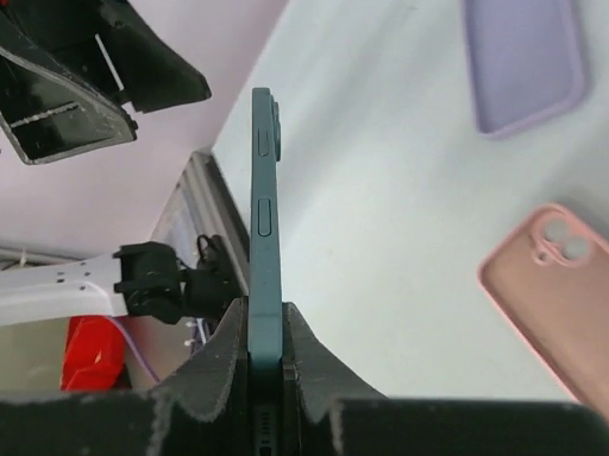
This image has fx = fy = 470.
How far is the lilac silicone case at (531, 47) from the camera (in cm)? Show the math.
Physical size ≈ 8.3 cm
Edge pixels: (467, 55), (579, 42)
Size in the image = sqrt((579 - 467)^2 + (55 - 42)^2) = 113 px
Distance = focal length * physical size / size in the image = 470 * 8.3 / 113 = 34.5 cm
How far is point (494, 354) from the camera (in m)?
0.323
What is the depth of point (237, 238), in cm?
65.0
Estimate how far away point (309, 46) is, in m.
0.586
